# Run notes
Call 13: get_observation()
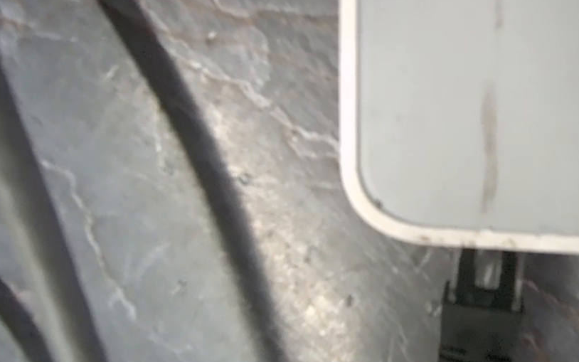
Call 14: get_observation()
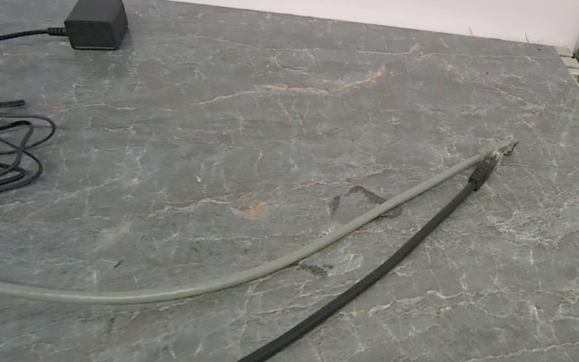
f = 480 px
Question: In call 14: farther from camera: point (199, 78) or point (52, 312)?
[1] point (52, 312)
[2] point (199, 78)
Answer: [2]

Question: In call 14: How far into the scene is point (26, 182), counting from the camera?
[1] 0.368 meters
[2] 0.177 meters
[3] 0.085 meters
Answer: [1]

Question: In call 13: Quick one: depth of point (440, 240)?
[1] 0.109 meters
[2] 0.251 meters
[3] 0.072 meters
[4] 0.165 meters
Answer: [3]

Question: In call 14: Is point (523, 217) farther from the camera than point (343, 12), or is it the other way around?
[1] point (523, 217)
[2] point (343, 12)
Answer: [2]

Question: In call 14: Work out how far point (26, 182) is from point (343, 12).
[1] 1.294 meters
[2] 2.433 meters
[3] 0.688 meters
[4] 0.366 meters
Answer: [4]

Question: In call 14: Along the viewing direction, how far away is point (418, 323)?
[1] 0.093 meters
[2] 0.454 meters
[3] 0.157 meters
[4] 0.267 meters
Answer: [4]

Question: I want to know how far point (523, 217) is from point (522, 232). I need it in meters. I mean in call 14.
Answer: 0.014 meters.

